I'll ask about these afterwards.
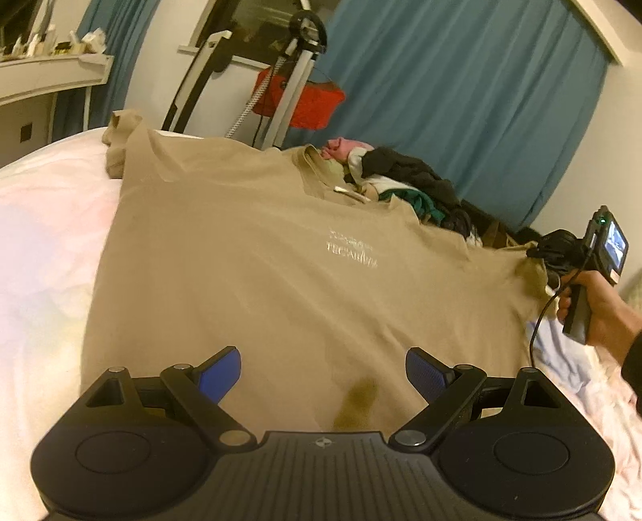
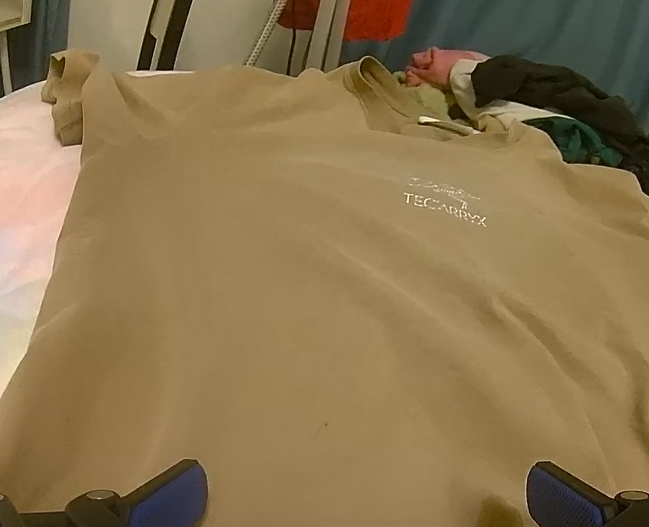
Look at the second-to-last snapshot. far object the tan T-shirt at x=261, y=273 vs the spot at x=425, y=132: The spot at x=425, y=132
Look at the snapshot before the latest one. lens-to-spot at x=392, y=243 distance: 15.7 inches
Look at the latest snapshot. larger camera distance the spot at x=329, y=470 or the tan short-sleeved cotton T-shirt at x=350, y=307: The tan short-sleeved cotton T-shirt at x=350, y=307
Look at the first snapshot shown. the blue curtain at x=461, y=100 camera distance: 49.4 inches
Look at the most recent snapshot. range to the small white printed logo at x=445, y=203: 14.1 inches
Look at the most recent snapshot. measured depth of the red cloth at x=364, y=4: 41.2 inches
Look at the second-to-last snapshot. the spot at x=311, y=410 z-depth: 6.7 inches
